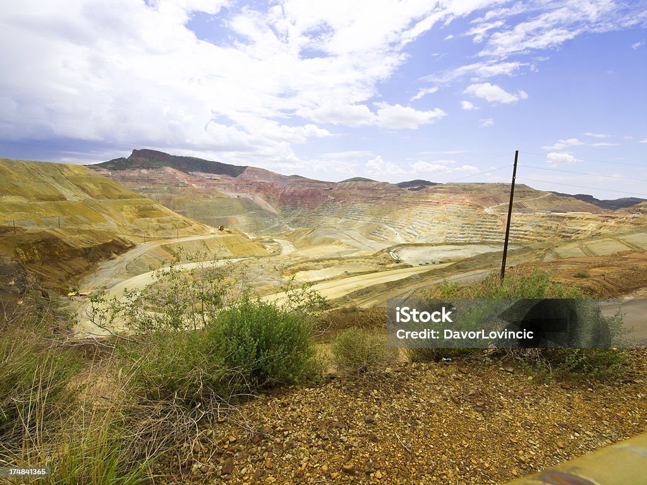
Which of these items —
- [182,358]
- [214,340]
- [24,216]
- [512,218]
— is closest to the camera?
[182,358]

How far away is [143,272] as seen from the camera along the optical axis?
39.7m

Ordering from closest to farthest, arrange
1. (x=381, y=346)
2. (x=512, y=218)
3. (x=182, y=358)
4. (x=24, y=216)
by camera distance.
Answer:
(x=182, y=358) → (x=381, y=346) → (x=24, y=216) → (x=512, y=218)

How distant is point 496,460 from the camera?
3061mm

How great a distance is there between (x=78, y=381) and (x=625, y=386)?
736cm

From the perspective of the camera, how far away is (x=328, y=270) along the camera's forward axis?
128 feet

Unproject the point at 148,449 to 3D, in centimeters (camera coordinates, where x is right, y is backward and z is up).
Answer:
(-165, -307, -196)

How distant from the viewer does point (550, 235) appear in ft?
162

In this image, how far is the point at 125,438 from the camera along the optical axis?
9.84 ft

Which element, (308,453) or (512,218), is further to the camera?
(512,218)

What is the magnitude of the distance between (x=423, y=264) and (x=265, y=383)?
3783 centimetres

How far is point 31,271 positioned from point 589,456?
39.3 meters

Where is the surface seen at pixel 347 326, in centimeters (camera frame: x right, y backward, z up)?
(109, -1494, -385)

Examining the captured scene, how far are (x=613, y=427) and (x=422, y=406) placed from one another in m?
1.99

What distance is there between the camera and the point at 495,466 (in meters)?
2.99

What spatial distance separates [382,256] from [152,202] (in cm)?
5029

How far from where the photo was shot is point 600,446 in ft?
10.6

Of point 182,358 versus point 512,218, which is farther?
point 512,218

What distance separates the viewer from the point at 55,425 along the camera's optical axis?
310 centimetres

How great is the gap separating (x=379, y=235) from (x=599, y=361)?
67.5 metres

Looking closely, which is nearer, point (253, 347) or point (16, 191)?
point (253, 347)

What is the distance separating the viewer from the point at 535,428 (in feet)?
11.5

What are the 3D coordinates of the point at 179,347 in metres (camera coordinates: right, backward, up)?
(-1.84, -4.12, -1.34)
